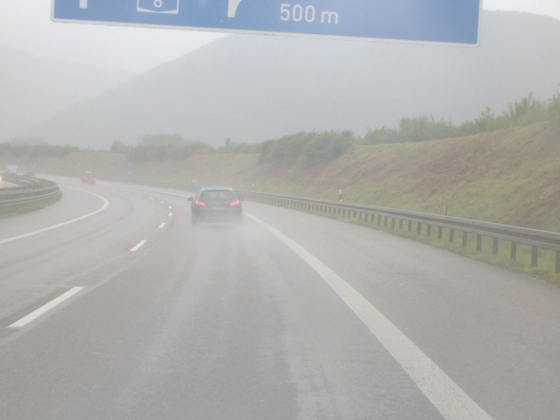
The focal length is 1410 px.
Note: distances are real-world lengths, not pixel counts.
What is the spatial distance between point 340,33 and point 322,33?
0.47 metres

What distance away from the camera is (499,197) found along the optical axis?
119 ft

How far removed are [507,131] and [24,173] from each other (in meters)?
12.4

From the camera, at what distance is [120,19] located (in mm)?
35819

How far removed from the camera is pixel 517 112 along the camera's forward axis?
1425 inches

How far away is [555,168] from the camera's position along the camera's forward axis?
36.1m

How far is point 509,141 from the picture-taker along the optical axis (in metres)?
36.3

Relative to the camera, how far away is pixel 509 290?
36.2 m

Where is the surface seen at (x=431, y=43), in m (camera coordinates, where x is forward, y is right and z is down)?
(36.18, 3.91, -4.27)

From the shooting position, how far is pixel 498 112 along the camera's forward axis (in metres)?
36.3

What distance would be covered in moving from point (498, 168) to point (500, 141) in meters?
0.70

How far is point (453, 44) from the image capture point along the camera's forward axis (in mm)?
36171

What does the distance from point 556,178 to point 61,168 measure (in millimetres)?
12709

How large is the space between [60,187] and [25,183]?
0.90m

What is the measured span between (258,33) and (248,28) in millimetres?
282

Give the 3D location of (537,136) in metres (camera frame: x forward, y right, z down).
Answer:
(36.28, 6.64, -1.88)

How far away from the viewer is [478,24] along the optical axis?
36.2 meters

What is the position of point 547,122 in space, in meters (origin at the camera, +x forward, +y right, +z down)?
(36.13, 6.87, -2.23)
